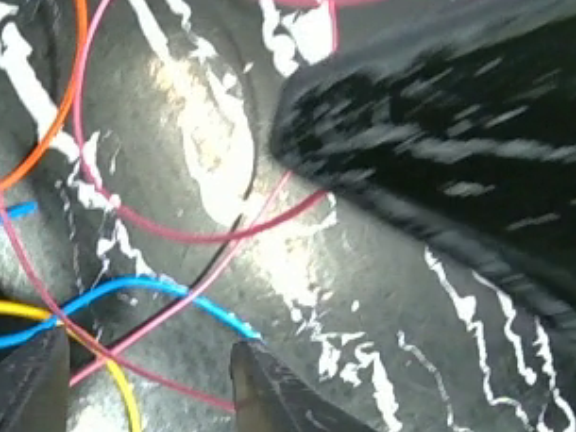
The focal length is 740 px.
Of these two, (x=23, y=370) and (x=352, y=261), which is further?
(x=352, y=261)

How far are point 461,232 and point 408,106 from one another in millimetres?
15

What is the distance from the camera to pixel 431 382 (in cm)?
23.5

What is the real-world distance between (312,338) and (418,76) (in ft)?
0.462

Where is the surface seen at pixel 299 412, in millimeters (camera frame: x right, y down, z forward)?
(1, 27, 102)

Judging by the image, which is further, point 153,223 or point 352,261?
point 352,261

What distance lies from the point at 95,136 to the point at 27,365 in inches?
3.02

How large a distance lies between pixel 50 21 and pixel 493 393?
0.178 m

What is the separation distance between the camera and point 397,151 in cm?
8.4

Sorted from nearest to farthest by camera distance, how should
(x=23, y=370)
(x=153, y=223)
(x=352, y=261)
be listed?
(x=23, y=370)
(x=153, y=223)
(x=352, y=261)

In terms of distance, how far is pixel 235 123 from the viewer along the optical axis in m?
0.197

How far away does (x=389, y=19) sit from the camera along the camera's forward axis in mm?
226

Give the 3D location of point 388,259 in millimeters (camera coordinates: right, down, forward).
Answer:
(29, 13, 225)

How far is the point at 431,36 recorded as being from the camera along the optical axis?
0.079m

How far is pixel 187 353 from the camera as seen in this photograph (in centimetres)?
18.9

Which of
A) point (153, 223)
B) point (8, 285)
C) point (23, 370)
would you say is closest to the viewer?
point (23, 370)

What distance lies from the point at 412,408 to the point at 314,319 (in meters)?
0.047

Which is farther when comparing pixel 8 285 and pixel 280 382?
pixel 8 285

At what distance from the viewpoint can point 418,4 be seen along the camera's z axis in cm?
23.1

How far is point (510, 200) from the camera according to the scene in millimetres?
81

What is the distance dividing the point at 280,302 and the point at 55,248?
0.065 metres

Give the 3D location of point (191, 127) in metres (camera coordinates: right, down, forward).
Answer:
(-0.025, -0.023, 0.191)

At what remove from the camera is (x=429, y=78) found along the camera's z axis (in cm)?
7.8
